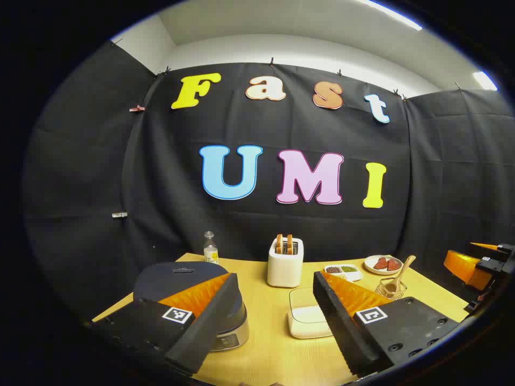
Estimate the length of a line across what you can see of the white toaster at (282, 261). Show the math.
True size: about 12.1 cm
Edge pixels: (267, 260), (302, 263)
Size in pixels = sqrt((302 - 267)^2 + (263 - 260)^2) = 35 px
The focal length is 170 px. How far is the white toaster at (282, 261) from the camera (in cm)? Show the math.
Distance = focal length * true size / size in pixels = 170 * 12.1 / 35 = 58.8 cm
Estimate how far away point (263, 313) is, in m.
0.40
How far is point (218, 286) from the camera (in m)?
0.11
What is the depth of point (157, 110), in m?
0.76
